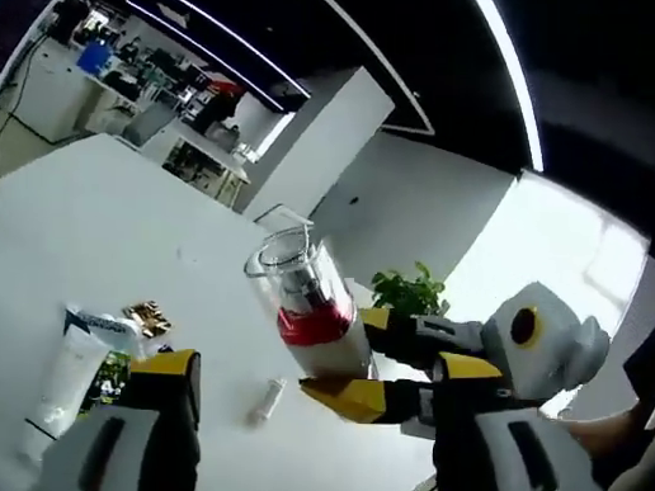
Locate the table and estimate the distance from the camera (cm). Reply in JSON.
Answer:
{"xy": [98, 225], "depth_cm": 38.1}

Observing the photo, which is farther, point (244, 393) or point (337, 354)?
point (244, 393)

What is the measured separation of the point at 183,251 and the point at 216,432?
1.421ft

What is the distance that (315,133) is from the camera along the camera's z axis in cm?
285.3

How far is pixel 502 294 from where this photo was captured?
2.123 meters

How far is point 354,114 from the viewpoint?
2.938 m

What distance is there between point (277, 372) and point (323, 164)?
291.0cm

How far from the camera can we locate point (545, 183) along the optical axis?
7.031 ft

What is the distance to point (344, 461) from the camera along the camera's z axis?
335mm

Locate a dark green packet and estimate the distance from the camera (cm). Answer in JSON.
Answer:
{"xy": [108, 377], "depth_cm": 19.7}

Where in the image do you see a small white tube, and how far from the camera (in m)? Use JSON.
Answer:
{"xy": [267, 400], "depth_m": 0.334}

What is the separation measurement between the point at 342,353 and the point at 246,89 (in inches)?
246.83

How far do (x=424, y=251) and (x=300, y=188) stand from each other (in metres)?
1.618

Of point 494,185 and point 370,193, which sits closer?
point 494,185

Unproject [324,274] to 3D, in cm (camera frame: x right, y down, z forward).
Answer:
(-0.1, 1.3, 12.0)

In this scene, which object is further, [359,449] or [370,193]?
[370,193]

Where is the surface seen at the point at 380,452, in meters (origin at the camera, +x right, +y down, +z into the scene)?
(0.106, 0.405, 0.400)

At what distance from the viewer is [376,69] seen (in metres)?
2.869

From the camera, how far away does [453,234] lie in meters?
2.689

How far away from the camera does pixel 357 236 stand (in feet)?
11.462
